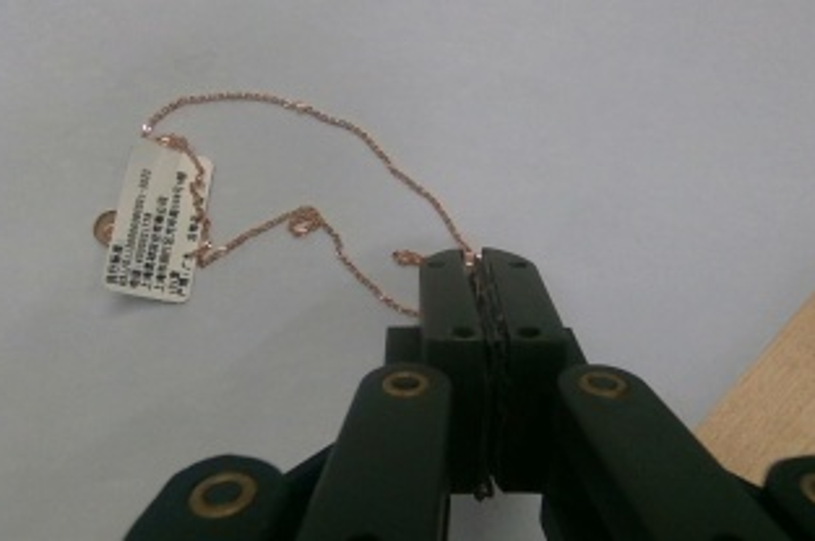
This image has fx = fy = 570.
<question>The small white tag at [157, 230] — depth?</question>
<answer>About 107 mm from the camera.</answer>
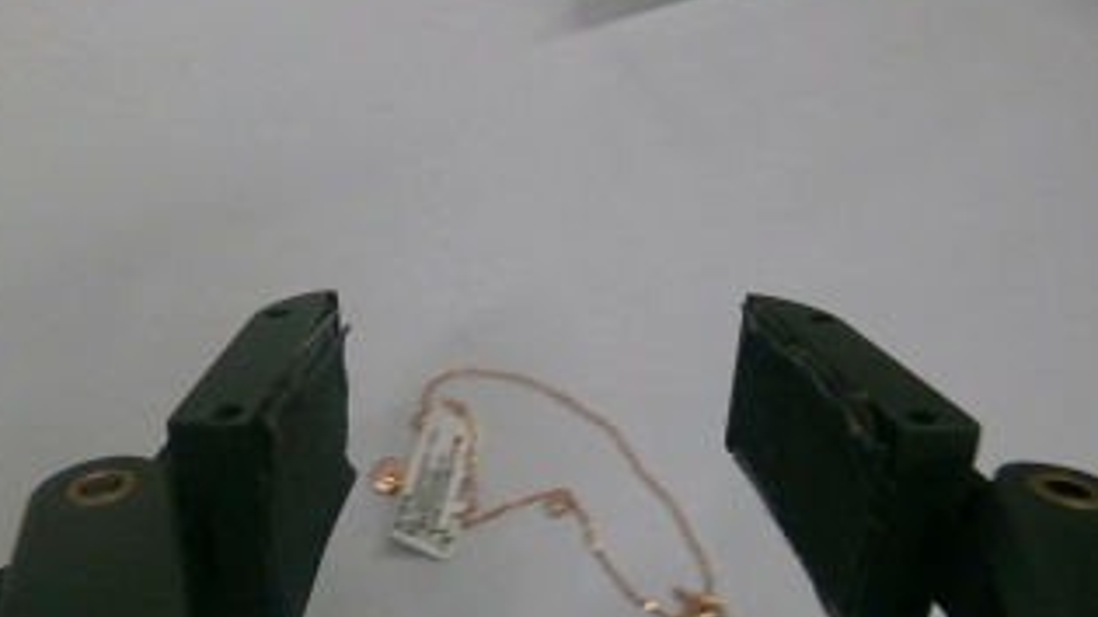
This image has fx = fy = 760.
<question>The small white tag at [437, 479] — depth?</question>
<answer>About 154 mm from the camera.</answer>
